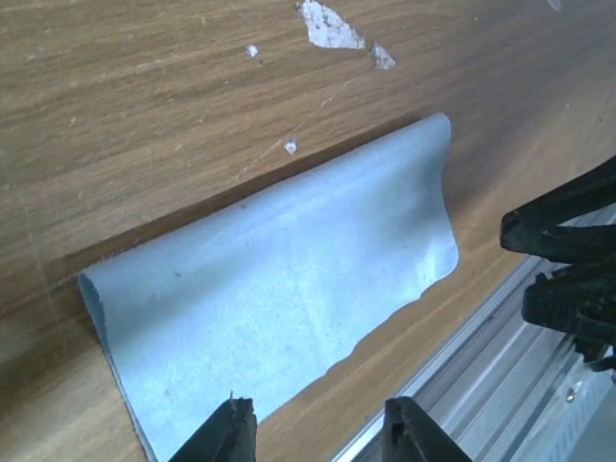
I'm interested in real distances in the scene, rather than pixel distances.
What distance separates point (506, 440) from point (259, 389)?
0.187 meters

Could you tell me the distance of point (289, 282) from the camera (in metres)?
0.153

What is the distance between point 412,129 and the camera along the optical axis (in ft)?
0.605

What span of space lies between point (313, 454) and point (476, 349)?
11.9 cm

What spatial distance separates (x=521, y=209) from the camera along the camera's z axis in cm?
16.6

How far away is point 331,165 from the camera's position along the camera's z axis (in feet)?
0.522

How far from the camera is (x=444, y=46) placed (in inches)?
7.88

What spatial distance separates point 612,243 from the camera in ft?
0.571

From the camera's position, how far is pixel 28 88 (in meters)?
0.102

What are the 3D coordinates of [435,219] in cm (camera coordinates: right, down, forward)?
(5.2, -0.5, 20.5)

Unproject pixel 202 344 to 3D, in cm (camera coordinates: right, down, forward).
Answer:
(-2.8, 3.0, 13.3)

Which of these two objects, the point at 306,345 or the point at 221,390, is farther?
the point at 306,345

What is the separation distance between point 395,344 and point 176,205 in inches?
4.24

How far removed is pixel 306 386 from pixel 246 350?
0.098 ft

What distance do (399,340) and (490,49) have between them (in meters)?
0.135

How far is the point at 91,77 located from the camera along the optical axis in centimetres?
11.0

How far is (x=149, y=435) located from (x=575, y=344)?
0.306 metres

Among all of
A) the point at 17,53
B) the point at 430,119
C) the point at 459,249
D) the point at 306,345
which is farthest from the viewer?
the point at 459,249

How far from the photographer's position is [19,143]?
3.99 inches

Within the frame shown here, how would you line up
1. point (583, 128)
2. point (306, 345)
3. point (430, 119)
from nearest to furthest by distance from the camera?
point (306, 345), point (430, 119), point (583, 128)

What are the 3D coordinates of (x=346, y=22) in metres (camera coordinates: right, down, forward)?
(0.012, -0.066, 0.162)

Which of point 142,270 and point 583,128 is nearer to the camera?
point 142,270
